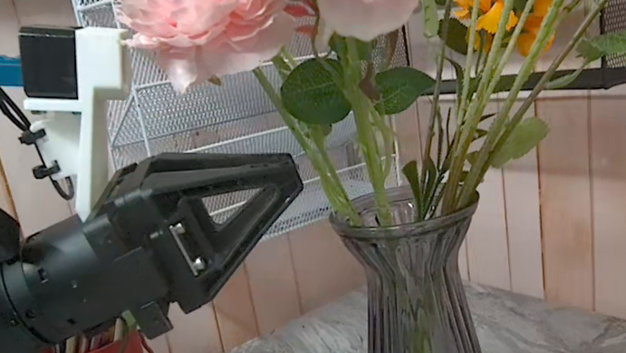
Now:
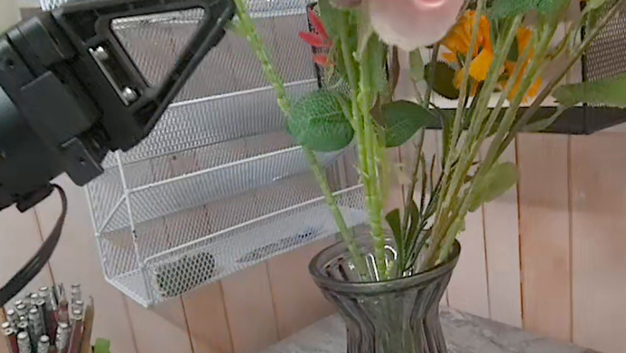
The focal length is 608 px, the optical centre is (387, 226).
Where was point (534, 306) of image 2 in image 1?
[555, 275]
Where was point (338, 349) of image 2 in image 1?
[360, 321]
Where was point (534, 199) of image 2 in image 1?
[555, 167]
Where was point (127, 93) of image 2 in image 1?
moved
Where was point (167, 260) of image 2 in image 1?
hidden
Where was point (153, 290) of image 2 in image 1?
hidden
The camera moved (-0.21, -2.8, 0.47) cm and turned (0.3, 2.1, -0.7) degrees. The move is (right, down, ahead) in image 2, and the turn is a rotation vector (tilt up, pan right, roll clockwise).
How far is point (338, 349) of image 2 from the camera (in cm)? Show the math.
In image 1: (360, 321)
Lens distortion: small, but non-square pixels can throw off triangulation
Estimated depth ≈ 76.4 cm
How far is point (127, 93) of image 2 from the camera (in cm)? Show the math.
In image 1: it moved, so can't triangulate
Estimated depth ≈ 27.8 cm
